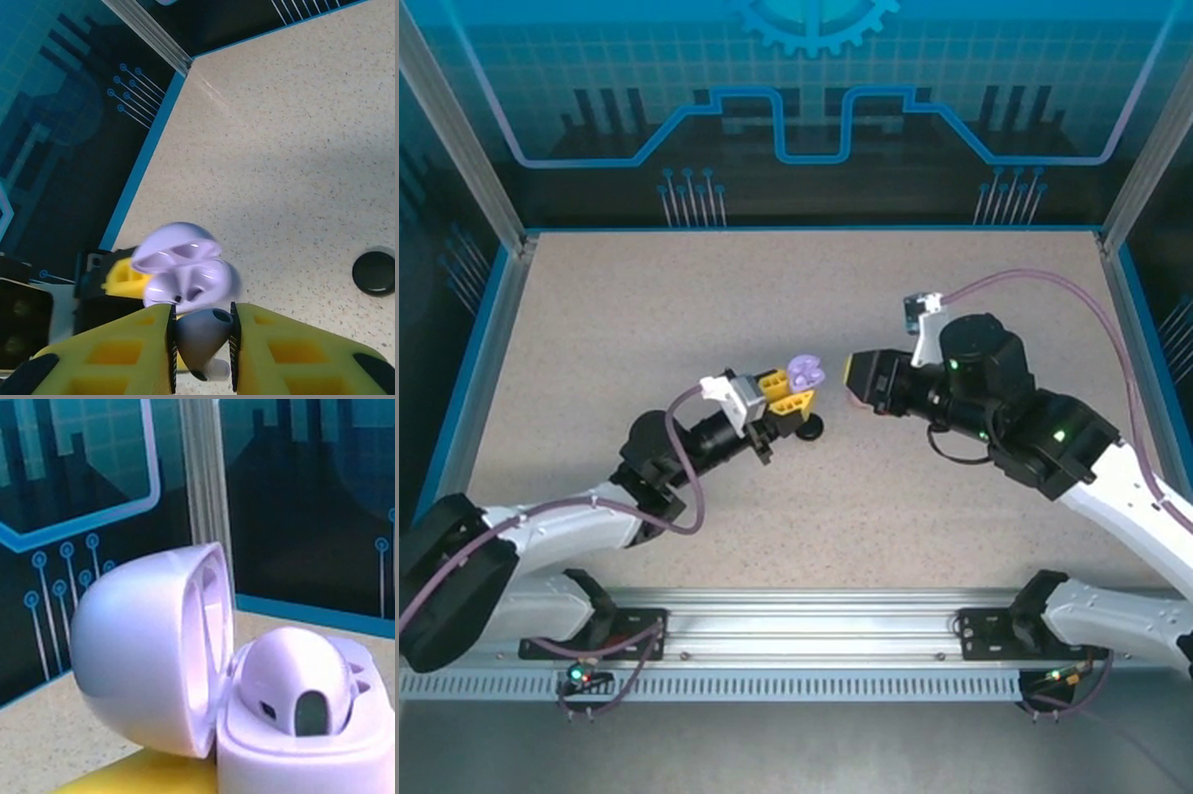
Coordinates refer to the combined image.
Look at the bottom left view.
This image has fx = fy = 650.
distance camera to the point at column 167, row 596 (centimeters):
7
the point at column 270, row 515 to the point at column 275, row 442 straight line (centimeters):
10
direct distance the point at column 225, row 434–the point at column 327, row 442 (centimeters):
16
the point at column 354, row 627 range from camera (centimeters):
78
distance from the point at column 215, row 401 to the point at column 354, row 627 (centimeters):
34
the point at column 327, row 442 observed depth (centimeters):
76
